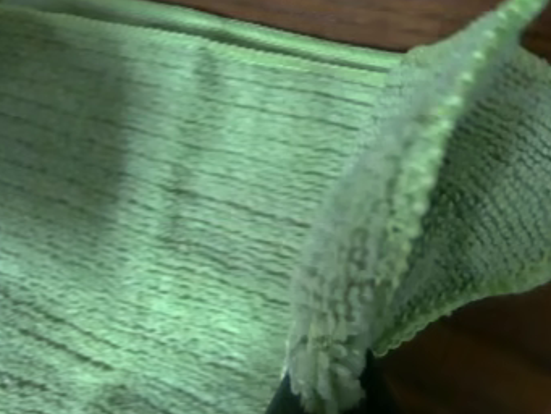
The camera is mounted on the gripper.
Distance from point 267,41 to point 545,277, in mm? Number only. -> 106
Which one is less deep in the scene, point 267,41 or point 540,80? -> point 540,80
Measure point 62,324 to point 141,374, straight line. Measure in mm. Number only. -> 34
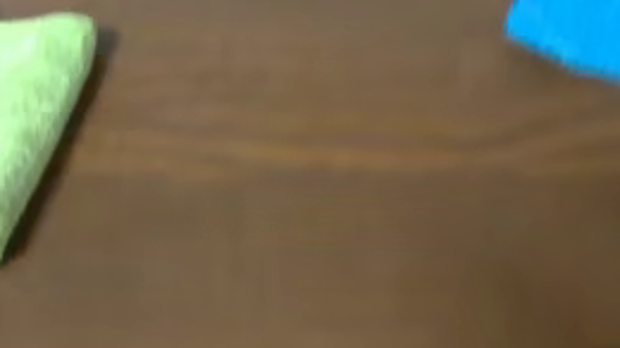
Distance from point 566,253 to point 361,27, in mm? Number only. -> 196
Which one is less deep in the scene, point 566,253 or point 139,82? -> point 566,253
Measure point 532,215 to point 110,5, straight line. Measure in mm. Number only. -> 300
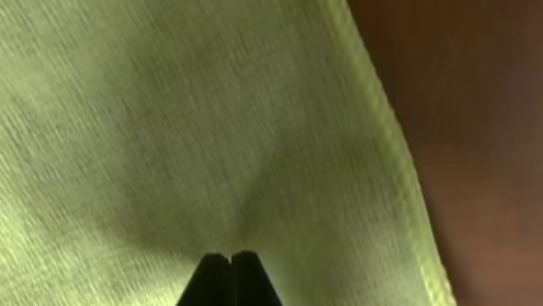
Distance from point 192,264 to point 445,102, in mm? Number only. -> 63
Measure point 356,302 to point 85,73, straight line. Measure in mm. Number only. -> 75
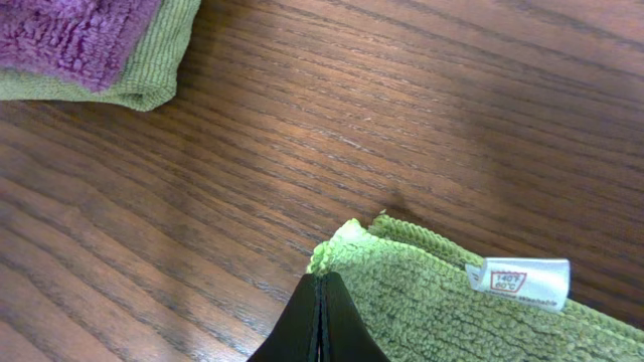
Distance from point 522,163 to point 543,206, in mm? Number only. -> 18
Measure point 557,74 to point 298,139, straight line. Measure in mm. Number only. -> 109
